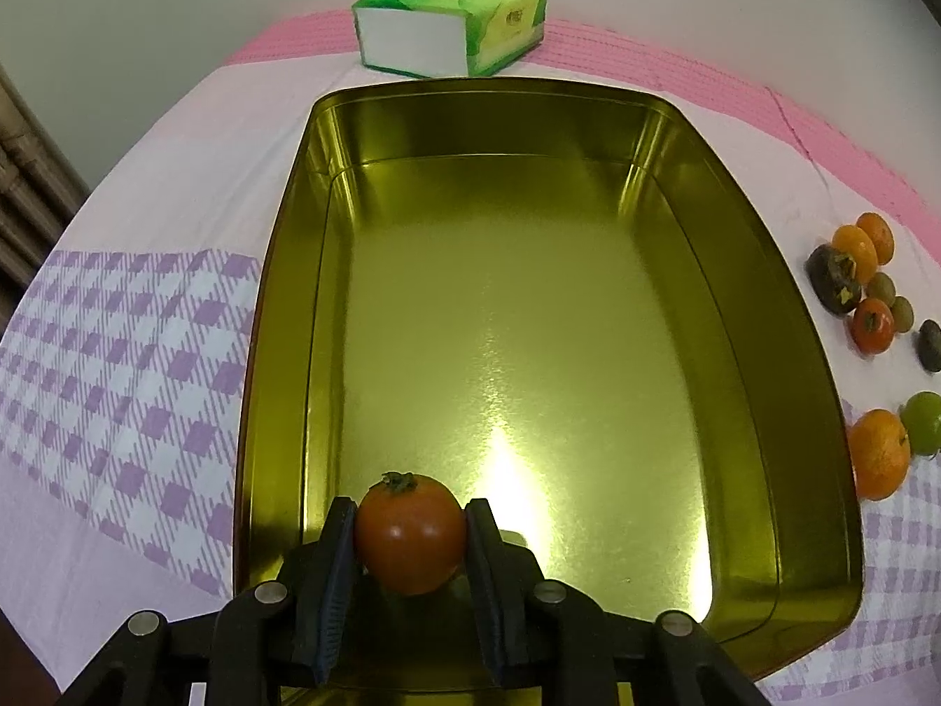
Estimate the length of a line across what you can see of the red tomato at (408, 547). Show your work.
Physical size ≈ 3.2 cm
Opposite edges: (402, 594), (418, 475)
Size in the image = √((418 − 402)² + (594 − 475)²) = 120 px
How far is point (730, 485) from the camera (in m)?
0.126
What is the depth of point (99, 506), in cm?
14.6
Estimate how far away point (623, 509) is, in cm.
12.9
